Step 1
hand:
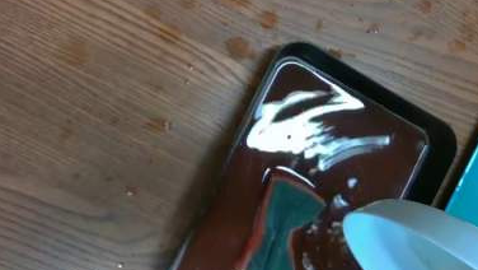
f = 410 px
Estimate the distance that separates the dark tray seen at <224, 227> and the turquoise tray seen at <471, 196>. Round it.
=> 25 centimetres
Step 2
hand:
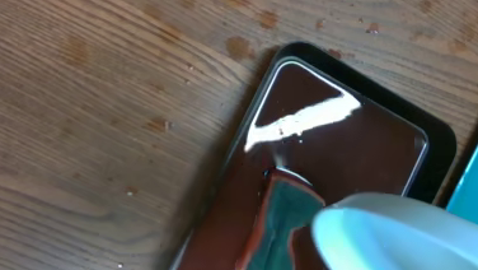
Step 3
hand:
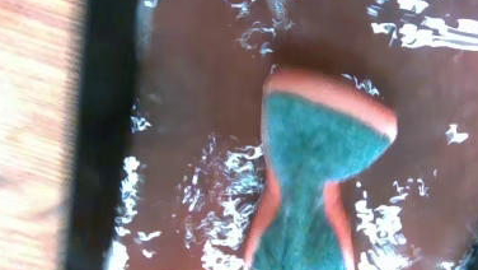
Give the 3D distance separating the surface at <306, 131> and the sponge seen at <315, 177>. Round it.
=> 2 centimetres
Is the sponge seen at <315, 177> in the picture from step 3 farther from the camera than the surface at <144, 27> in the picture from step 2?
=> no
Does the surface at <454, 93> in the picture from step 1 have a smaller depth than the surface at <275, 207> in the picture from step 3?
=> no
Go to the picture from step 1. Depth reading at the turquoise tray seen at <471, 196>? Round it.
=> 39 centimetres
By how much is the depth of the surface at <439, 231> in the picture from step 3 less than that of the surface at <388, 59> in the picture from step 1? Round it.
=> 20 centimetres
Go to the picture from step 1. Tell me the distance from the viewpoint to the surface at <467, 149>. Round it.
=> 39 centimetres
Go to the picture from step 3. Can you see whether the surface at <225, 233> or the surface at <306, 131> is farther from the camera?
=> the surface at <225, 233>
